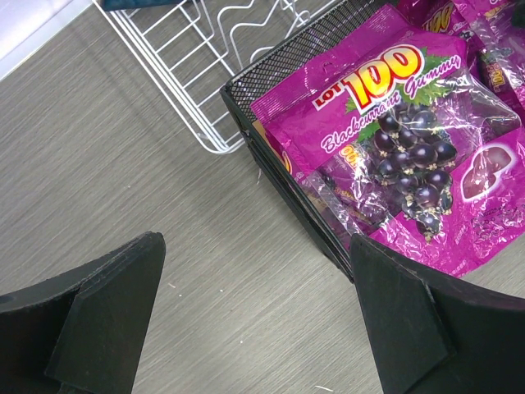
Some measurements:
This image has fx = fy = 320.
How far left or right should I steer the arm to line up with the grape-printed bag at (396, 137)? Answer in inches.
right: 3.0 in
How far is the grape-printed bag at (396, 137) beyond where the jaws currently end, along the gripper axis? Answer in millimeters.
57 mm
